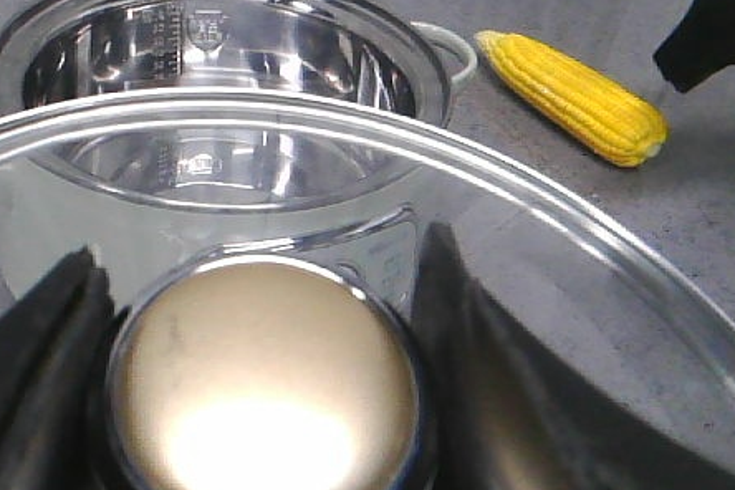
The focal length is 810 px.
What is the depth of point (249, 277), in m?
0.110
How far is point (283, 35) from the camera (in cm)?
51.0
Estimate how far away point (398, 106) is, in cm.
42.8
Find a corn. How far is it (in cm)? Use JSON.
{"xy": [619, 126], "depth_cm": 58.4}
